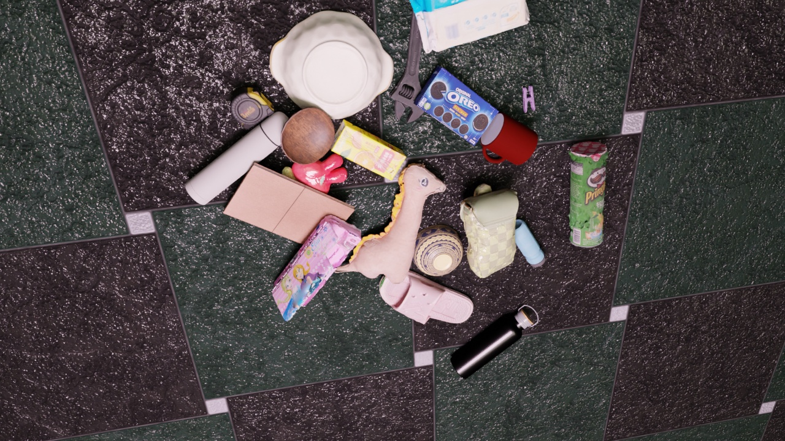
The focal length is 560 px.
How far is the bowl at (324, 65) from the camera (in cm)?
97.3
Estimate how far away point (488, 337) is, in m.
1.298
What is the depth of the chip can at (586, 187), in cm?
117.5
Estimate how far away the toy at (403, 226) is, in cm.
113.5
